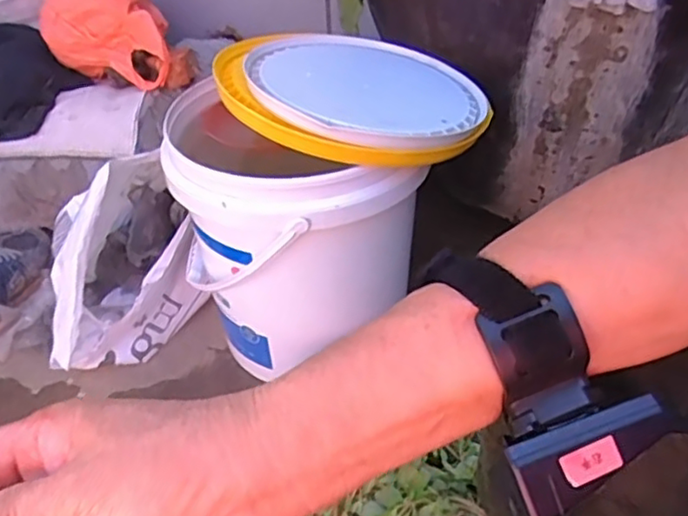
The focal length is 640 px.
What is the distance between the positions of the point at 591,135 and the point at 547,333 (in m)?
0.65

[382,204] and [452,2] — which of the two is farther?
[452,2]

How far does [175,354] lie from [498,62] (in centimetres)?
56.9

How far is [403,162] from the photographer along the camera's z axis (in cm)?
61.8

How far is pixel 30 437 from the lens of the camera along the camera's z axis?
242 millimetres

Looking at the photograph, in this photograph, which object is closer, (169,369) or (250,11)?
(169,369)

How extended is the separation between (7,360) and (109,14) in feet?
2.03

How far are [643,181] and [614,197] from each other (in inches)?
0.56

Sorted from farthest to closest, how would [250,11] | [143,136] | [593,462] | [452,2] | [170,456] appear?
[250,11] → [143,136] → [452,2] → [593,462] → [170,456]

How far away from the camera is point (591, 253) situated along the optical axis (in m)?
0.25

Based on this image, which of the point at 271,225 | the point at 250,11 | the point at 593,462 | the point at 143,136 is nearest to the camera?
the point at 593,462

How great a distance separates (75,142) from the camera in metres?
1.08

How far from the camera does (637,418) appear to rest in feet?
0.82

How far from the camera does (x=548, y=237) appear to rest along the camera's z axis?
258 mm

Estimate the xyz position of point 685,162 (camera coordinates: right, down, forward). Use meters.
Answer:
(0.141, -0.039, 0.262)

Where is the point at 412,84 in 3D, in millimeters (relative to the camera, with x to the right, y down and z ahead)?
(78, -195, 722)

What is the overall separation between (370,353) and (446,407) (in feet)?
0.12

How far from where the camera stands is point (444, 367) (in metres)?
0.24

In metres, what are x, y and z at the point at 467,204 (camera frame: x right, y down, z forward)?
(0.209, -0.090, 1.080)

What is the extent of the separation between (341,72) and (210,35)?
33.28 inches

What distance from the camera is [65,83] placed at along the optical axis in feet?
3.81

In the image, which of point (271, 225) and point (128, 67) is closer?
point (271, 225)

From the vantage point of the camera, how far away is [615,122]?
79.0cm
